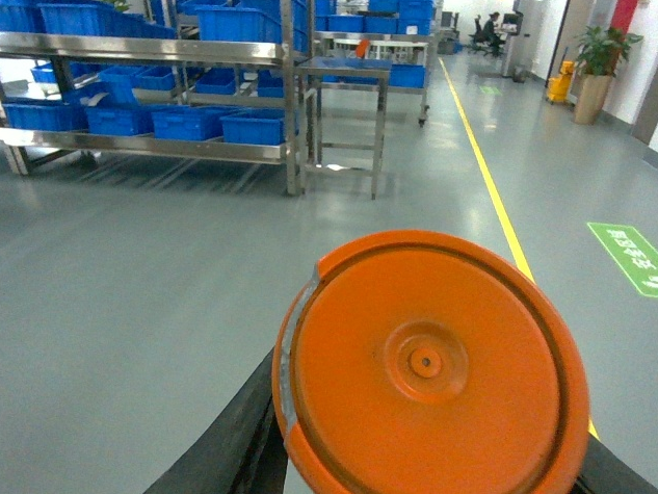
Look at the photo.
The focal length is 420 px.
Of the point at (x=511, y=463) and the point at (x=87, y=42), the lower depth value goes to the point at (x=511, y=463).
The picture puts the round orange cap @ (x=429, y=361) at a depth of 3 inches.
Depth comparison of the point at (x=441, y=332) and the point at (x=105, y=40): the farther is the point at (x=105, y=40).
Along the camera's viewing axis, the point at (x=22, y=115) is 102 inches out.
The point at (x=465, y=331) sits 3 inches from the camera.
